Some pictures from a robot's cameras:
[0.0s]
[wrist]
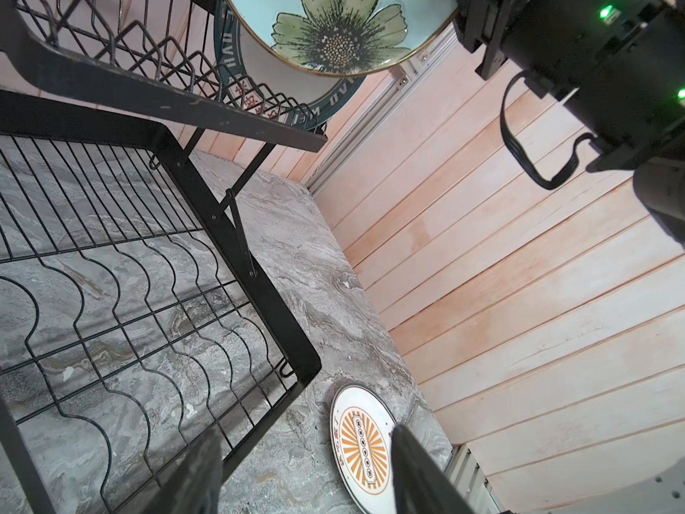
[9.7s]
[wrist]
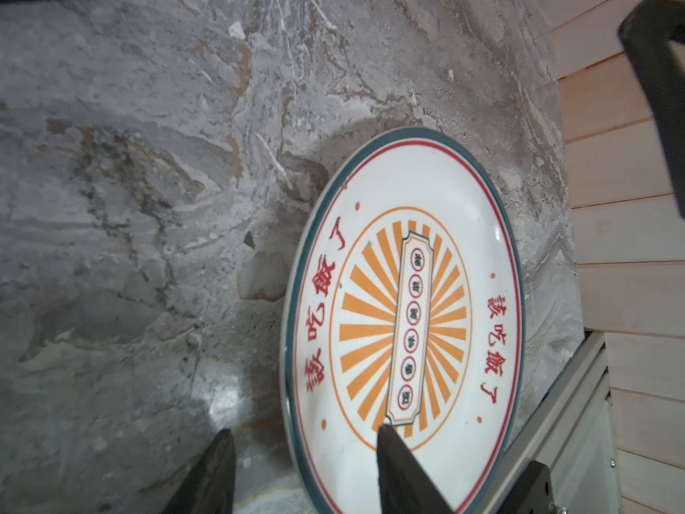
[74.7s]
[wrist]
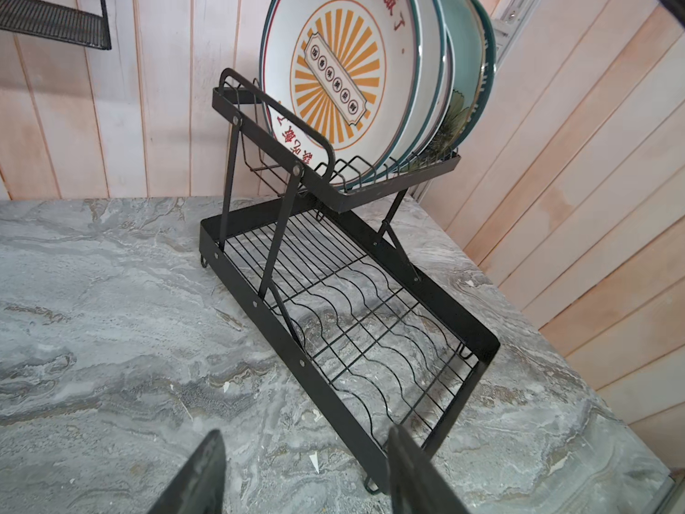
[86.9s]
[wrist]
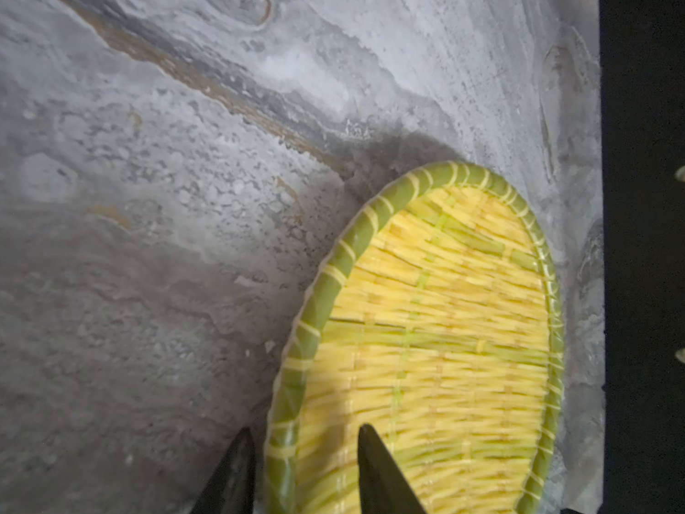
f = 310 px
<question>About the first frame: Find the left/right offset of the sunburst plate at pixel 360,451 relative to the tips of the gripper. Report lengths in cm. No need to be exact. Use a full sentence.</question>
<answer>Centering the tool tip on the sunburst plate at pixel 360,451 calls for a sideways translation of 9 cm right.</answer>
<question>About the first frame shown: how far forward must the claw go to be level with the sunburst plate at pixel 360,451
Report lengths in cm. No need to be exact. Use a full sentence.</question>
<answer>In the gripper's forward direction, the gap from the tips to the sunburst plate at pixel 360,451 measures 24 cm.</answer>
